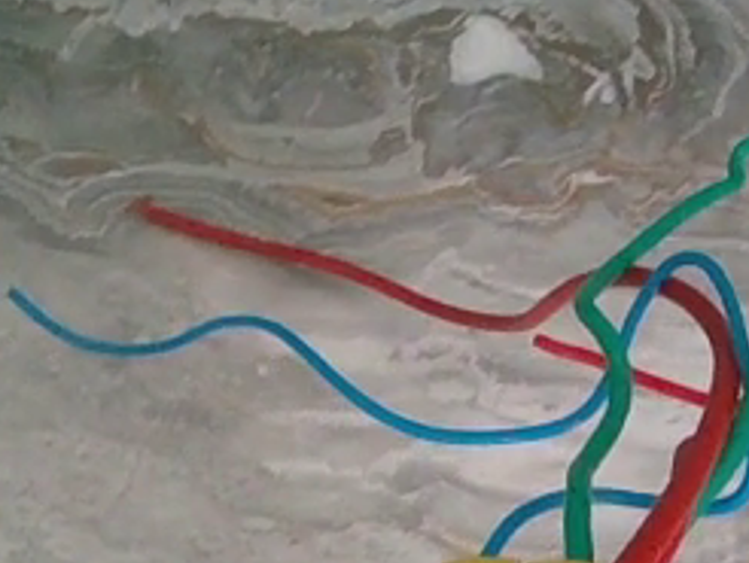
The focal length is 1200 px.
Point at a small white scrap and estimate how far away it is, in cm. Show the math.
Position in the image: (491, 50)
Edge pixels: (449, 52), (528, 45)
Size in the image = √((528 − 449)² + (52 − 45)²) = 79 px
Physical size ≈ 1.9 cm
Distance from the camera = focal length × physical size ÷ size in the image = 1200 × 1.9 ÷ 79 = 28.9 cm
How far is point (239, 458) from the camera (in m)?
0.24
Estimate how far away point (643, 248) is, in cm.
25.4
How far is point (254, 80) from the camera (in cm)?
26.3
